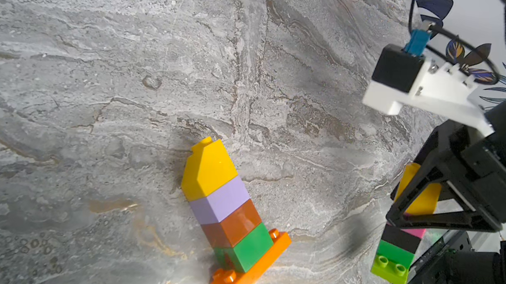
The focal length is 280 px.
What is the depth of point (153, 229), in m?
0.192
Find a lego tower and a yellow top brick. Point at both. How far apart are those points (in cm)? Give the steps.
Lego tower: at (247, 247), depth ≈ 20.1 cm
Yellow top brick: at (211, 171), depth ≈ 19.8 cm
Difference across the image ≈ 5.8 cm
Depth difference = 20.1 − 19.8 = 0.3 cm
Total distance = √(difference across the image² + depth difference²) = √(5.8² + 0.3²) = 5.8 cm
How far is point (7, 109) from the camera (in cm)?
15.9
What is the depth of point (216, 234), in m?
0.203
